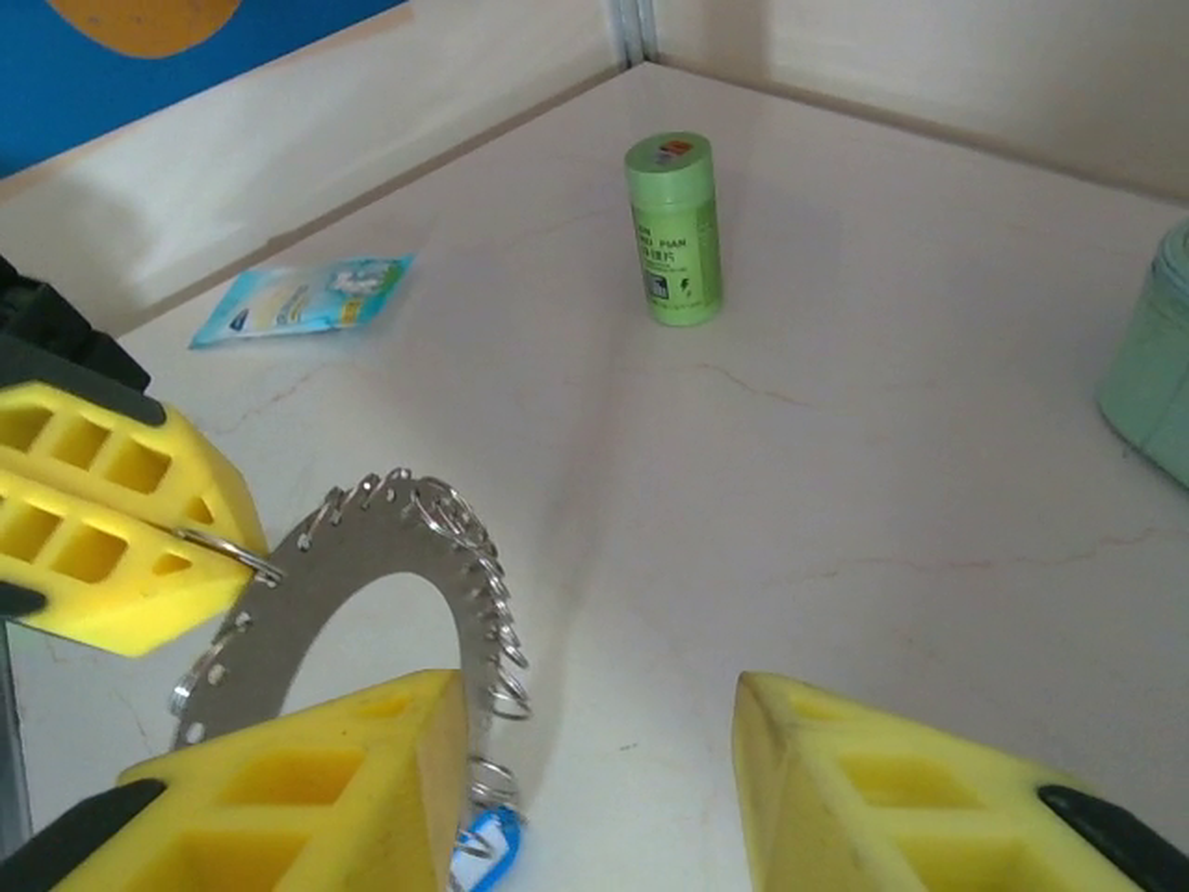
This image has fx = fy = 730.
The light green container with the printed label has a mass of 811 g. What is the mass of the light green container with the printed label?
811 g
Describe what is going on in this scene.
Yellow gripper fingers reach over a pale surface enclosed by low white walls. The pair on the left is gripping a metal ring attached to a grey curved plate that has many small rings along its edge. A light-blue packet, a light green container and part of a larger green jar are also on the surface.
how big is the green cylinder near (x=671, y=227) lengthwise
116 millimetres
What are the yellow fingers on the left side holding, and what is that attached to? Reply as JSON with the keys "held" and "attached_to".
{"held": "metal ring", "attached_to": "grey curved plate"}
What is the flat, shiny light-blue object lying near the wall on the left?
It is a small plastic packet with printing on it.
